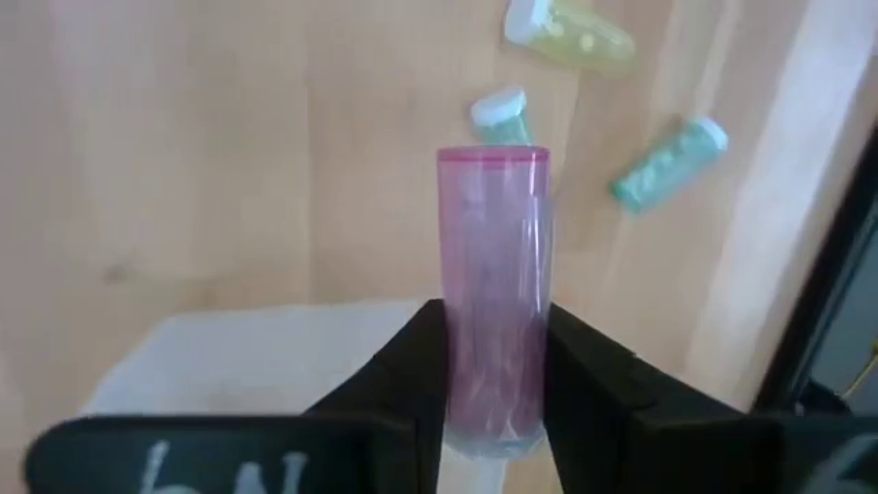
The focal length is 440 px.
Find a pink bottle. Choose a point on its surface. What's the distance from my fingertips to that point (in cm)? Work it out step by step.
Where the fingertips would meet: at (480, 322), depth: about 10.9 cm
Pink bottle: at (495, 203), depth: about 8.3 cm
Forward = object depth - fingertip depth = 8.3 - 10.9 = -2.6 cm
Right of the fingertips: about 0.0 cm
Down from the fingertips: about -2.7 cm
Distance = sqrt(forward^2 + right^2 + down^2) = sqrt((-2.6)^2 + 0.0^2 + (-2.7)^2) = 3.7 cm
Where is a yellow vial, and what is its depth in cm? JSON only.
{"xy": [553, 26], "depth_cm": 19.7}
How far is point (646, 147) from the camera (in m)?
0.260
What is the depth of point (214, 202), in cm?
20.4
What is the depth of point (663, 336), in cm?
32.9
